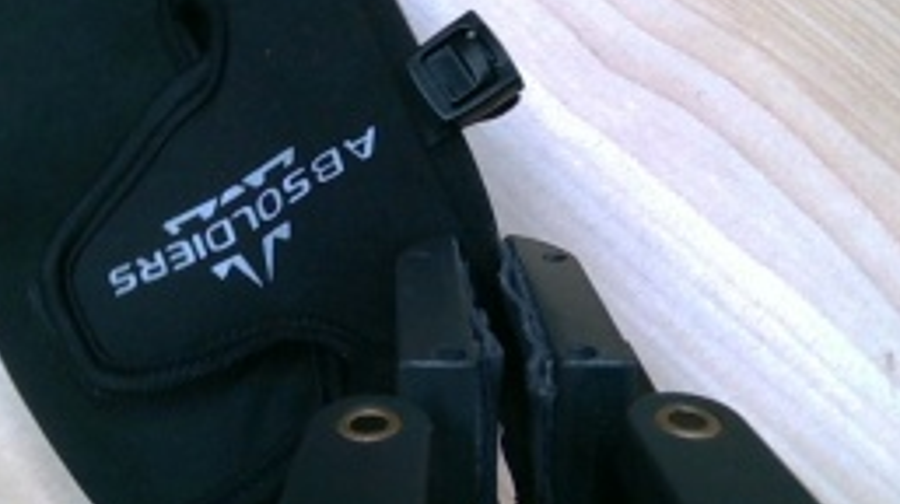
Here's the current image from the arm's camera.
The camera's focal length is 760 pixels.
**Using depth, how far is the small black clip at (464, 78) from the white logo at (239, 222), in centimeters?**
The distance is about 5.0cm.

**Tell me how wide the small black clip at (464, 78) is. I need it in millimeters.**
I'd put it at 14mm.

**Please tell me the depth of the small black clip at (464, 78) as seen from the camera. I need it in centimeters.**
The camera is 12.0cm from the small black clip at (464, 78).

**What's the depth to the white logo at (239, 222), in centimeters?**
Close to 14.1cm.

